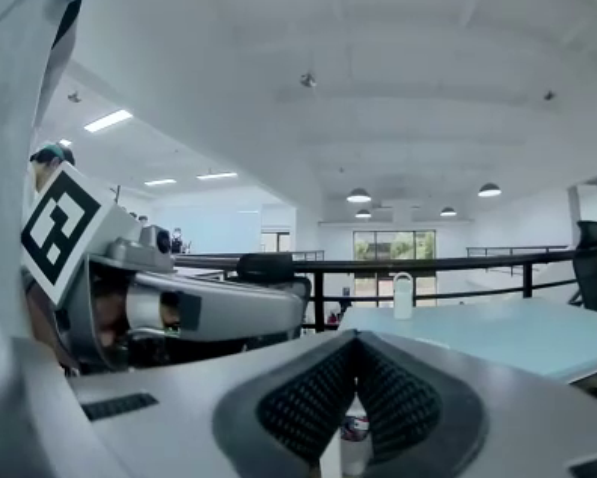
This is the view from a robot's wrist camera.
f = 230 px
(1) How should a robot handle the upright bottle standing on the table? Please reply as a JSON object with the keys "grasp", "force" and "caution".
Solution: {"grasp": "Grip the body from the side, around its middle", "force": "Gentle but firm", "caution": "Keep it upright, as it may contain liquid"}
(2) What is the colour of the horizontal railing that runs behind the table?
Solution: Black
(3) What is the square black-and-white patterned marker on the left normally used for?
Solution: Visual tracking and position estimation by cameras
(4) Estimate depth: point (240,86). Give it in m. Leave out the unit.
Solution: 2.69
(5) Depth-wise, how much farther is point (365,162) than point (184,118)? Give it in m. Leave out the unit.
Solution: 3.38
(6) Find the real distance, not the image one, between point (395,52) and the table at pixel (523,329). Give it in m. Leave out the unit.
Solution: 3.22
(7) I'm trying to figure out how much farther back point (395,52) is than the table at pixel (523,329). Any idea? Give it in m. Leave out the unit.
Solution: 1.59
